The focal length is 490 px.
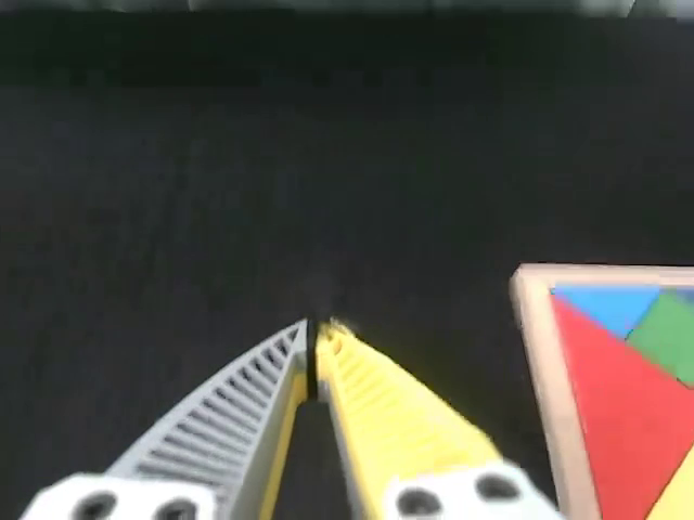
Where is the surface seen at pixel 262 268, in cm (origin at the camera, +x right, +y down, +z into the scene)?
(-3.2, 0.6, 21.6)

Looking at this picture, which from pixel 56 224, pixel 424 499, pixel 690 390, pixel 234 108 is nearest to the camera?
pixel 424 499

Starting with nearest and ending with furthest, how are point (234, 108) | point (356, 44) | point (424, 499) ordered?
point (424, 499) → point (234, 108) → point (356, 44)

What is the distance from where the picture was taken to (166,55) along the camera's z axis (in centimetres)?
30.8

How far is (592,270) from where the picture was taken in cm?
21.3

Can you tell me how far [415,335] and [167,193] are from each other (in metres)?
0.138

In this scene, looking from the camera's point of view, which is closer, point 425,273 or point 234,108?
point 425,273

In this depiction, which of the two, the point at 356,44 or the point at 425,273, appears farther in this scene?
the point at 356,44

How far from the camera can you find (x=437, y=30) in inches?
12.38

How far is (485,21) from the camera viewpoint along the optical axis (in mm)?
320

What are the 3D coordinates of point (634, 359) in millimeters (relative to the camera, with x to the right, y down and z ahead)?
(114, 40, 189)

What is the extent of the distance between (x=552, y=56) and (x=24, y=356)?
0.316 meters

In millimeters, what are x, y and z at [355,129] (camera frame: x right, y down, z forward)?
(11, -67, 265)

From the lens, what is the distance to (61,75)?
0.985 feet

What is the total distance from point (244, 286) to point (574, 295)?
13.9cm

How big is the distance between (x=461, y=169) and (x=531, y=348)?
0.097 meters

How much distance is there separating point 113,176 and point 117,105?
5.5 centimetres

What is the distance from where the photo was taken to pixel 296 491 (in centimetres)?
16.7

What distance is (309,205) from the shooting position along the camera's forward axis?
237 millimetres

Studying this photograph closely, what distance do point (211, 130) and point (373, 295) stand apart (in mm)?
132

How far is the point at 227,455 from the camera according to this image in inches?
3.13

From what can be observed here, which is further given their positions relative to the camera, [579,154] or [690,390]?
[579,154]

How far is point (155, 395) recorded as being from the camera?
0.608ft
